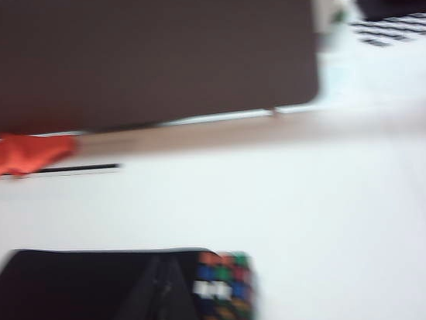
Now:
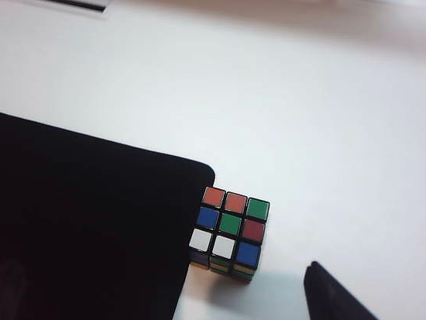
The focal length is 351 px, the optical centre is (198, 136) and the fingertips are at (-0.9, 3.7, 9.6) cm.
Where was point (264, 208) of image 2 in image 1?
[244, 257]
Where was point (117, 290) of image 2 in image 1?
out of view
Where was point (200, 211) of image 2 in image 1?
[198, 268]
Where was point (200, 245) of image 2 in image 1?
[206, 293]
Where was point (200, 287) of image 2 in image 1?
out of view
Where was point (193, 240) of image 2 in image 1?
[200, 290]
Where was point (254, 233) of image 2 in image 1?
[242, 276]
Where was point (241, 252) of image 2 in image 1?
[236, 292]
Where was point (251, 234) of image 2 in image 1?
[240, 277]
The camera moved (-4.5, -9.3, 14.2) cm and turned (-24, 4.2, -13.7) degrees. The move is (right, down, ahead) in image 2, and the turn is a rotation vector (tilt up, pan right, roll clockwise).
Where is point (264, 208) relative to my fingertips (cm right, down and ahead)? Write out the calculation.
Match in image 1: (244, 257)
Lens distortion: small
Corrected for the turn = (244, 257) rotated by (24, -4.2, 13.7) degrees = (205, 110)
Parallax in y = 110 - 208 = -98 px
Pixels from centre = 110 - 136 = -26 px
Depth = (focal length × move down - pixels from centre × move ahead) / parallax = (351 × (-9.3) - (-26) × 14.2) / (-98) = (-3264.3 - (-369.2)) / (-98) = -2895.1 / (-98) = 29.5 cm
Right of the camera = (x - centre x) × depth / focal length = (264 - 198) × 29.5 / 351 = 5.5 cm
Down from the camera = (y - centre y) × depth / focal length = (208 - 136) × 29.5 / 351 = 6.1 cm
Offset = (right, down, depth) - fingertips = (5.5, 6.1, 29.5) - (-0.9, 3.7, 9.6) = (6.4, 2.4, 19.9) cm
Between the fingers? no
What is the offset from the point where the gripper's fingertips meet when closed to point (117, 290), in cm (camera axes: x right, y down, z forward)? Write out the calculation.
Match in image 1: out of view, so can't triangulate
Estimated depth ≈ 31.3 cm
Right of the camera = (x - centre x) × depth / focal length = (117 - 198) × 31.3 / 351 = -7.2 cm
Down from the camera = (y - centre y) × depth / focal length = (290 - 136) × 31.3 / 351 = 13.7 cm
Offset = (right, down, depth) - fingertips = (-7.2, 13.7, 31.3) - (-0.9, 3.7, 9.6) = (-6.3, 10.0, 21.7) cm
Between the fingers? no
